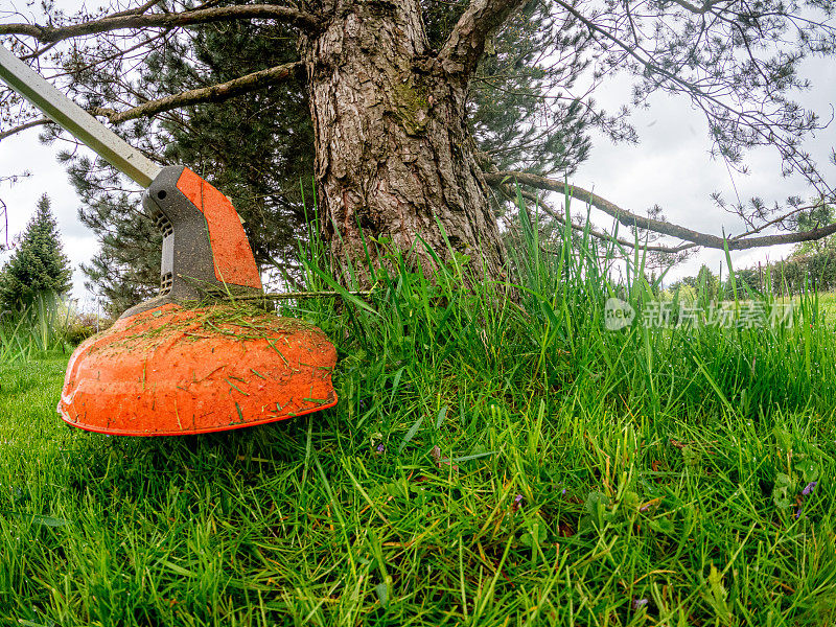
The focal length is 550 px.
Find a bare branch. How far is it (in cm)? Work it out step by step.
Location: (207, 92)
Edges: (92, 113), (303, 69)
Size in the image = sqrt((303 - 92)^2 + (113 - 69)^2) = 216 px
Real size: about 50.0 cm
Distance = focal length * real size / size in the image = 550 * 50.0 / 216 = 127.3 cm
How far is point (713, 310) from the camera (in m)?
0.928
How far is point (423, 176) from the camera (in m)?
1.002
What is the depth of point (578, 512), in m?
0.612
